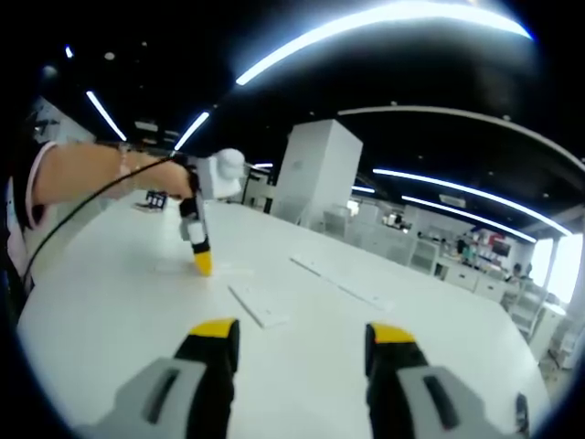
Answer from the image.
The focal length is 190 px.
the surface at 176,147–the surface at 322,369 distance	6569 mm
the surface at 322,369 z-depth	162 mm
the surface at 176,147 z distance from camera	4659 mm
